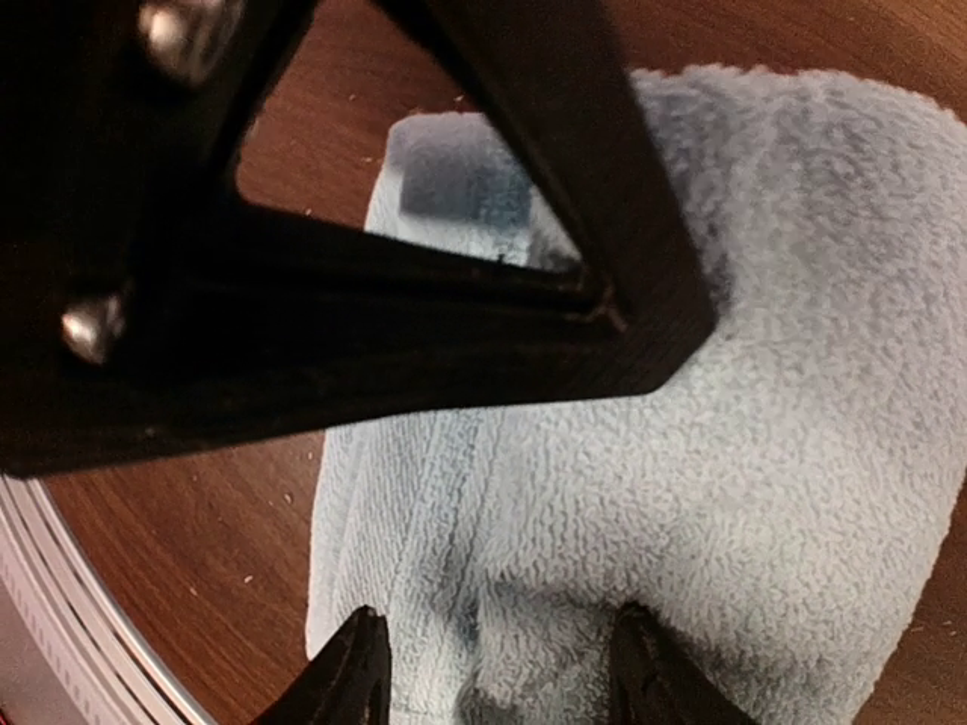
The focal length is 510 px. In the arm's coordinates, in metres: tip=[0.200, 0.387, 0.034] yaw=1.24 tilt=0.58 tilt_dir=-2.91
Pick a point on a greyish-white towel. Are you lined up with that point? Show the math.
Greyish-white towel: at (763, 499)
Where the gripper would land: (509, 620)
Gap right in the picture ~ 0.050 m
Gap up in the picture ~ 0.027 m
Picture right, in the arm's axes = (cos(yaw), sin(yaw)) = (cos(1.24), sin(1.24)) = (0.325, 0.946)
Picture up, in the arm's axes = (-sin(yaw), cos(yaw)) = (-0.946, 0.325)
Move = gap right * picture right + gap up * picture up = 0.050 * (0.325, 0.946) + 0.027 * (-0.946, 0.325) = (-0.009, 0.056) m
New position = tip + move = (0.200, 0.387) + (-0.009, 0.056) = (0.191, 0.443) m
Length of the move = sqrt((-0.009)**2 + 0.056**2) = 0.057 m
Lined up (within 0.02 m)? 0.057 >= 0.02, so no
